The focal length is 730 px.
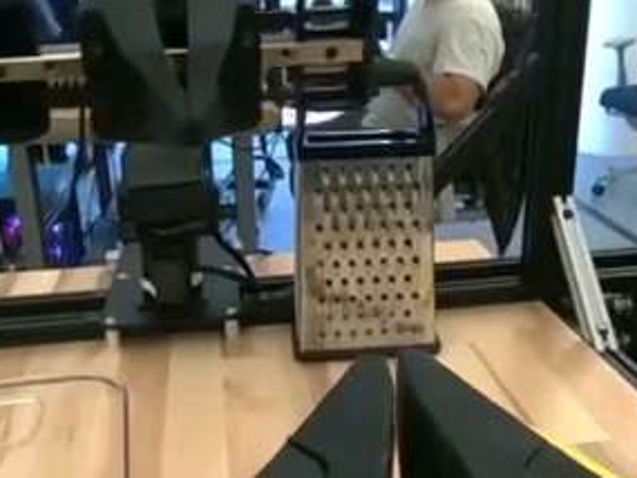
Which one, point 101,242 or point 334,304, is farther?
point 101,242

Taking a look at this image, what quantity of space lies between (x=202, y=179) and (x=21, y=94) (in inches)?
13.16

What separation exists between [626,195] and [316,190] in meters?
3.593

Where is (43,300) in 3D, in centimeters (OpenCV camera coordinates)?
(-26.9, 6.1, 71.1)

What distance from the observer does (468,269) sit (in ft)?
2.470

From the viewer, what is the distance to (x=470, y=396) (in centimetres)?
8.6

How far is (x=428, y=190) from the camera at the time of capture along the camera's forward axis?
585mm

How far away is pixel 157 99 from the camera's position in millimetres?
265

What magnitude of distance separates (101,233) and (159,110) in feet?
8.901

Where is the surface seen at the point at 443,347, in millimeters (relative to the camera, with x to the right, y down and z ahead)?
(110, 95, 629)

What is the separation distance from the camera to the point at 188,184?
2.082 feet

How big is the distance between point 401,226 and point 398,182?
0.038 m

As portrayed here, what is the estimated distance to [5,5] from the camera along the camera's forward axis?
0.290 m

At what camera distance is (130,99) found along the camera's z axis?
0.952ft

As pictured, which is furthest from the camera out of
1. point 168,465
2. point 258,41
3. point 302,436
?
point 168,465

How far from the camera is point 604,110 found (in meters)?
3.700

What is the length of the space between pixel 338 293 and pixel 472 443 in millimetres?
536

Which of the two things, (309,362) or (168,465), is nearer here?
(168,465)

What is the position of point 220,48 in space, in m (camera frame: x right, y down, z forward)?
(-0.038, -0.075, 0.286)

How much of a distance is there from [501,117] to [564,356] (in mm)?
217

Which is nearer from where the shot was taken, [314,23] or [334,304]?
[314,23]

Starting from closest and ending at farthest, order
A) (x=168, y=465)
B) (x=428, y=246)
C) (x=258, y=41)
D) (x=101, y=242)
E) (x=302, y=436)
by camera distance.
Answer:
(x=302, y=436)
(x=258, y=41)
(x=168, y=465)
(x=428, y=246)
(x=101, y=242)

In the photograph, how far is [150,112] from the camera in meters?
0.274
